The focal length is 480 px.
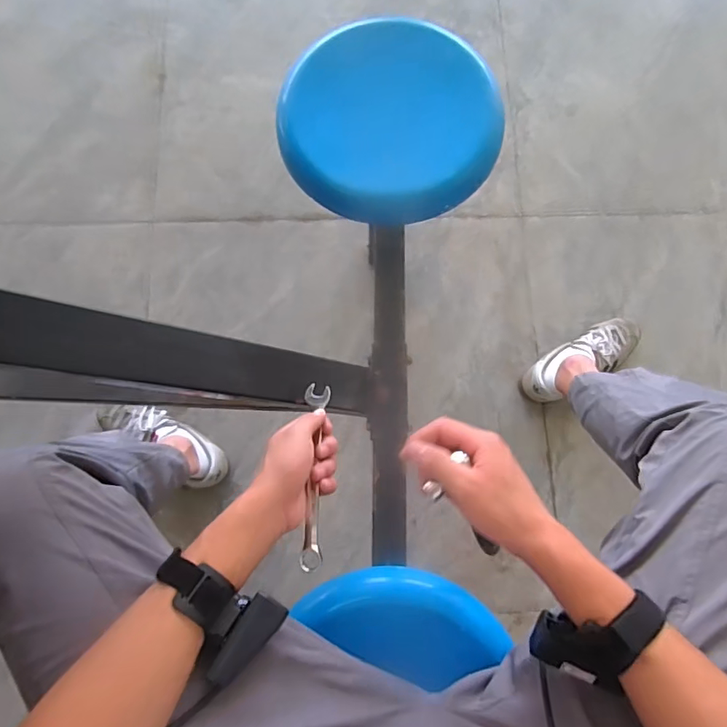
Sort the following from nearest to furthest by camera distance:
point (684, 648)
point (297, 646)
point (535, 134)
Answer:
point (684, 648), point (297, 646), point (535, 134)

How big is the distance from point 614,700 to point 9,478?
517mm

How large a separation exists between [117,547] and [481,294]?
2.649ft

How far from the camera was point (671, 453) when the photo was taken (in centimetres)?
48.9

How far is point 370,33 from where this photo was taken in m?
0.622

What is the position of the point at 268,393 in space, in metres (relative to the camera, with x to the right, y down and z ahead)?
(-0.102, 0.032, 0.517)

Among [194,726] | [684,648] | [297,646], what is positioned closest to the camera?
[684,648]

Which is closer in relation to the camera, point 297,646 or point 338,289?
point 297,646

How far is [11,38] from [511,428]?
139.5 centimetres

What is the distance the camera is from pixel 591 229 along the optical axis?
1046mm

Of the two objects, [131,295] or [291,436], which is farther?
[131,295]

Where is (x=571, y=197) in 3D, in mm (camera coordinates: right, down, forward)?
(455, -364, 1049)

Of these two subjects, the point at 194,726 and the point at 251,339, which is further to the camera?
the point at 251,339

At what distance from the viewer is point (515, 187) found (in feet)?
3.414

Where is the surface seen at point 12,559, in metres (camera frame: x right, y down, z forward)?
(-0.272, 0.152, 0.371)

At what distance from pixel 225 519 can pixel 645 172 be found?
3.780 feet

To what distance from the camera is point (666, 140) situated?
1.106m

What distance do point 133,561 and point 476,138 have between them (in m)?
0.587

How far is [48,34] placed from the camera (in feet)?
3.607

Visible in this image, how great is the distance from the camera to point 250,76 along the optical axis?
113.4 centimetres

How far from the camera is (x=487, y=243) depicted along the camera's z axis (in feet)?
3.347

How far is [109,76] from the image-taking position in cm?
110.2

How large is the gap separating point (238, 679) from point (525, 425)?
0.720 metres
